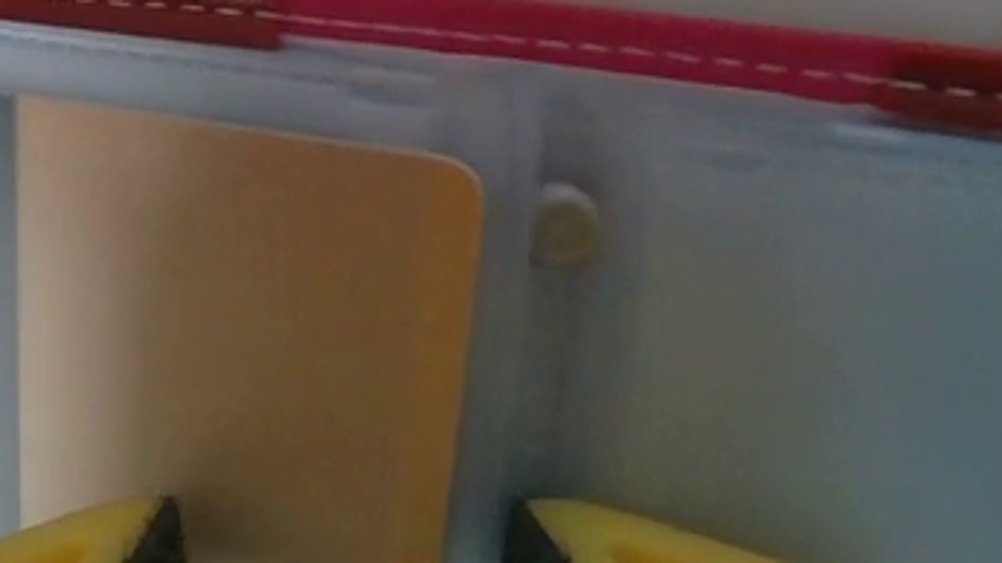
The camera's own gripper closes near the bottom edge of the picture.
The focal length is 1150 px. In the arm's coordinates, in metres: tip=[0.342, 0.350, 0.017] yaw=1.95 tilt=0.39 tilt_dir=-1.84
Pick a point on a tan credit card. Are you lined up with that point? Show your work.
Tan credit card: pixel (216, 314)
Going straight down, the gripper lands at: (350, 554)
Error right in the picture ≈ -0.009 m
Error up in the picture ≈ 0.022 m
Picture right, in the arm's axes = (cos(yaw), sin(yaw)) = (cos(1.95), sin(1.95)) = (-0.370, 0.929)
Picture up, in the arm's axes = (-sin(yaw), cos(yaw)) = (-0.929, -0.370)
Move = error right × picture right + error up × picture up = -0.009 × (-0.370, 0.929) + 0.022 × (-0.929, -0.370) = (-0.017, -0.017) m
Goal = tip + move = (0.342, 0.350) + (-0.017, -0.017) = (0.325, 0.333) m
Length of the move = √((-0.017)² + (-0.017)²) = 0.024 m
Lined up (within 0.02 m)? 0.024 ≥ 0.02, so no
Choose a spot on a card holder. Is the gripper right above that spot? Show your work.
Card holder: pixel (954, 372)
Going straight down, the gripper lands at: (350, 554)
Error right in the picture ≈ 0.044 m
Error up in the picture ≈ 0.020 m
Picture right, in the arm's axes = (cos(yaw), sin(yaw)) = (cos(1.95), sin(1.95)) = (-0.370, 0.929)
Picture up, in the arm's axes = (-sin(yaw), cos(yaw)) = (-0.929, -0.370)
Move = error right × picture right + error up × picture up = 0.044 × (-0.370, 0.929) + 0.020 × (-0.929, -0.370) = (-0.035, 0.033) m
Goal = tip + move = (0.342, 0.350) + (-0.035, 0.033) = (0.307, 0.383) m
Length of the move = √((-0.035)² + 0.033²) = 0.048 m
Lined up (within 0.02 m)? 0.048 ≥ 0.02, so no
